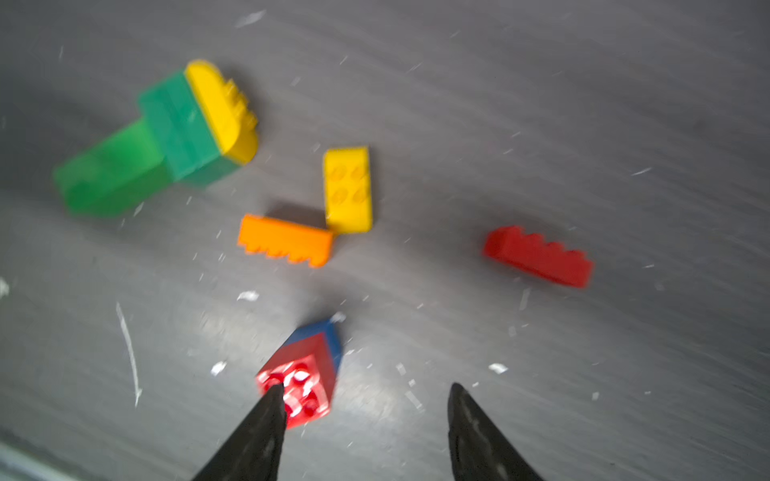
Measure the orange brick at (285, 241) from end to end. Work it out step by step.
Actual size ≈ 6.5 cm
Edges: (240, 232), (332, 251)
Size in pixels = √((332 − 240)² + (251 − 232)²) = 94 px
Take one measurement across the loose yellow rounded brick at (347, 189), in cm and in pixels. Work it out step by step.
Actual size ≈ 3.4 cm
Edges: (324, 191), (371, 189)
Size in pixels = √((371 − 324)² + (191 − 189)²) = 47 px
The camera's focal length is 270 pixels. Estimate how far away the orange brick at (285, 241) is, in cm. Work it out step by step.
Distance = focal length × actual size / size in pixels = 270 × 6.5 / 94 = 18.7 cm
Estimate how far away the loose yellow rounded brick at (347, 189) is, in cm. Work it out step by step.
Distance = focal length × actual size / size in pixels = 270 × 3.4 / 47 = 19.5 cm
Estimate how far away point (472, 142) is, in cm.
21.7
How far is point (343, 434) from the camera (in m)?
0.216
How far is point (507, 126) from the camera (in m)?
0.217
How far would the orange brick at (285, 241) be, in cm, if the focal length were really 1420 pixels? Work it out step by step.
Distance = focal length × actual size / size in pixels = 1420 × 6.5 / 94 = 98.2 cm
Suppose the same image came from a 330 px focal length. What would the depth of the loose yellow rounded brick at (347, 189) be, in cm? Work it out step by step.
Distance = focal length × actual size / size in pixels = 330 × 3.4 / 47 = 23.9 cm
